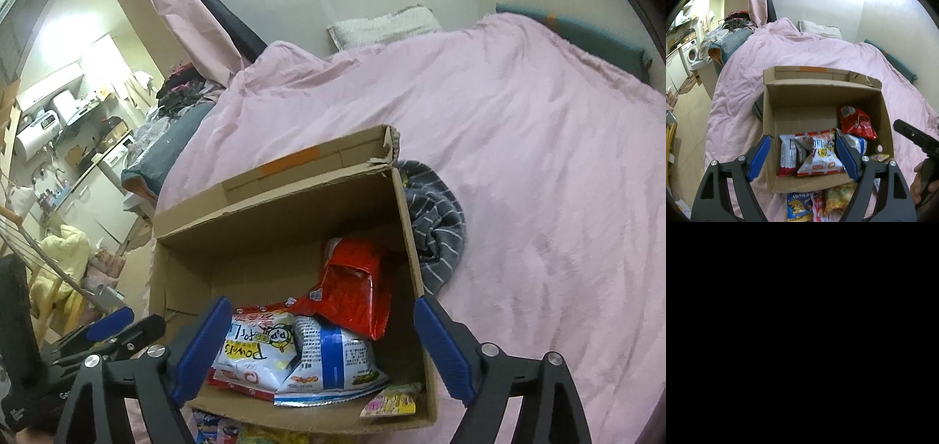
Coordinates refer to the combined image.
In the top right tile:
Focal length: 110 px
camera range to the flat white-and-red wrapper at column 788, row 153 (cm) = 21.8
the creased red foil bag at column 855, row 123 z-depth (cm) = 22.4
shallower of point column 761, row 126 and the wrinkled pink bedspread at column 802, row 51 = point column 761, row 126
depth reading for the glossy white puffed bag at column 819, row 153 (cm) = 18.5
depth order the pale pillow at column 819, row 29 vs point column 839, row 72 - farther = pale pillow at column 819, row 29
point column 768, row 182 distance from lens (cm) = 12.4
